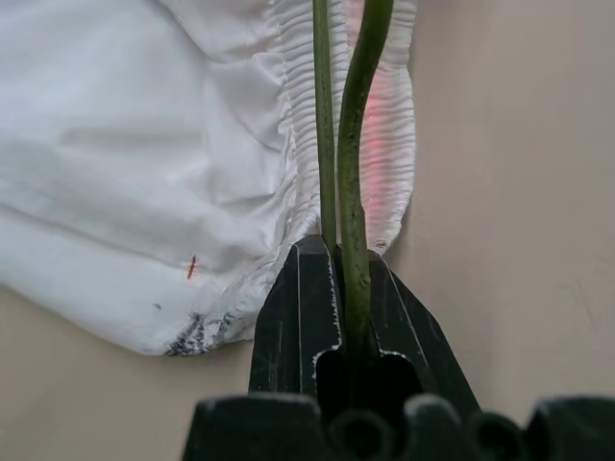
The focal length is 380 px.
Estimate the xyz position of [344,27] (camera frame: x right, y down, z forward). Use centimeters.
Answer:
(1.1, -5.7, 10.7)

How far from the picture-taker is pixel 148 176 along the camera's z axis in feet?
0.430

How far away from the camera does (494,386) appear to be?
11.6 cm

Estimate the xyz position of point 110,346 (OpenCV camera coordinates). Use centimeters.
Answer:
(-6.4, 3.9, 12.4)

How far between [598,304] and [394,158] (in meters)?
0.087

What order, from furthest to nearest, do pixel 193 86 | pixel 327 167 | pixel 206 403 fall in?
pixel 193 86
pixel 327 167
pixel 206 403

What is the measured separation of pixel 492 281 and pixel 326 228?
0.229 ft

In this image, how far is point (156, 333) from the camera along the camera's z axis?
0.120 m

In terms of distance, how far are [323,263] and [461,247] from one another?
0.072 meters

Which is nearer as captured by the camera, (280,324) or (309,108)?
(280,324)

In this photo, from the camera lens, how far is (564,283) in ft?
0.419

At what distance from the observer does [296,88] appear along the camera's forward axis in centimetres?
11.8

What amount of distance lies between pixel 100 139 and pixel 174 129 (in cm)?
2.7

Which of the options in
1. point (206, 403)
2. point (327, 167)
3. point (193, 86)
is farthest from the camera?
point (193, 86)

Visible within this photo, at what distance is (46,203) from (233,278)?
7.4 centimetres

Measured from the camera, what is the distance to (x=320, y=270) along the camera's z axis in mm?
71

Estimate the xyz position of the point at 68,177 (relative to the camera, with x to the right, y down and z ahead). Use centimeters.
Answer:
(-8.2, -1.8, 13.0)

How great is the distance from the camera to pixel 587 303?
0.415 feet

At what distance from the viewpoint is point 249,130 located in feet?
0.430

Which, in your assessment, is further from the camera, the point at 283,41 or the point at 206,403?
the point at 283,41

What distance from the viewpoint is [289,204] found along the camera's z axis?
0.388 ft

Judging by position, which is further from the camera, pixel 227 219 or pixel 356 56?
pixel 227 219
